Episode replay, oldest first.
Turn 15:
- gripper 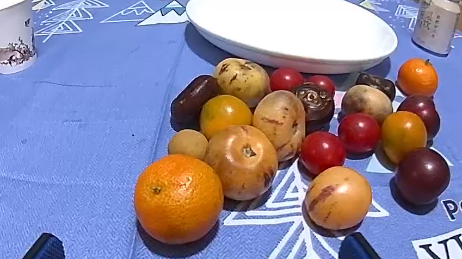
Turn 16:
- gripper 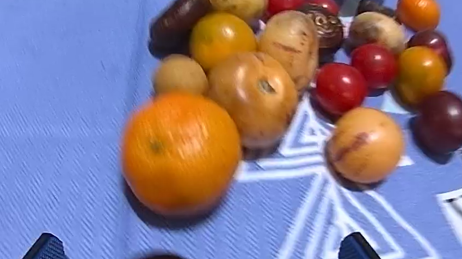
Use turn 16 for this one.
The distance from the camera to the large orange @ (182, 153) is 112 millimetres.
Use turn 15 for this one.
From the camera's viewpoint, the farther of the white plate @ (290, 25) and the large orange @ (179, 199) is the white plate.
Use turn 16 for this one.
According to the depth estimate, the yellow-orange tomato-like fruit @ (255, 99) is 139 millimetres from the camera.
